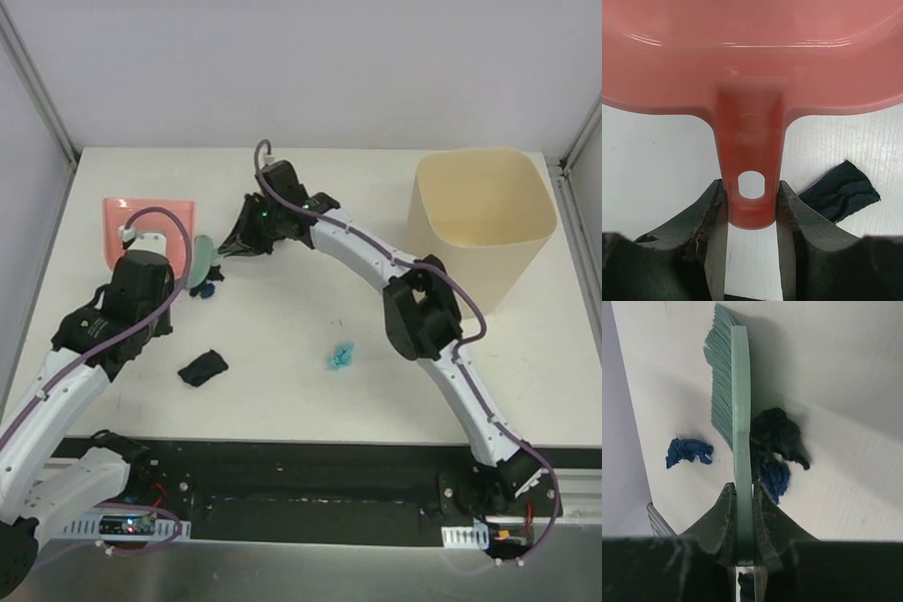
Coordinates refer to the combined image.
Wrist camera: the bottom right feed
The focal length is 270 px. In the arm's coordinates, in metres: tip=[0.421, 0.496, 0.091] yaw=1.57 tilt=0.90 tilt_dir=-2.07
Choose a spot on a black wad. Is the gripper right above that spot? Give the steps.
Black wad: pixel (775, 435)
Going straight down, the gripper lands at: (820, 448)
Error right in the image ≈ -0.032 m
Error up in the image ≈ 0.002 m
Image right, in the arm's axes = (cos(yaw), sin(yaw)) = (cos(1.57), sin(1.57)) = (0.001, 1.000)
Image up, in the arm's axes = (-sin(yaw), cos(yaw)) = (-1.000, 0.001)
Move = error right × image right + error up × image up = -0.032 × (0.001, 1.000) + 0.002 × (-1.000, 0.001) = (-0.002, -0.032) m
Target = tip + move = (0.421, 0.496) + (-0.002, -0.032) = (0.419, 0.464) m
Distance to move = √((-0.002)² + (-0.032)²) = 0.032 m
Lined up (within 0.02 m)? 0.032 ≥ 0.02, so no
